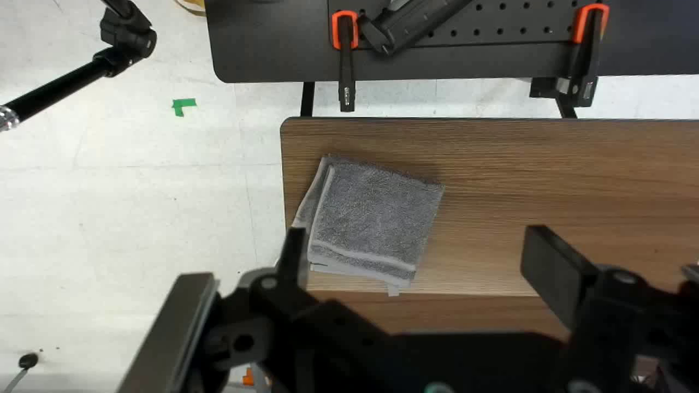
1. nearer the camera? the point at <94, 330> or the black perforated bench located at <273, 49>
the black perforated bench located at <273, 49>
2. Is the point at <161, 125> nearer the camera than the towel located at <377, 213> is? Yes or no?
no
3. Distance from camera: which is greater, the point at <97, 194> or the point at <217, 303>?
the point at <97, 194>
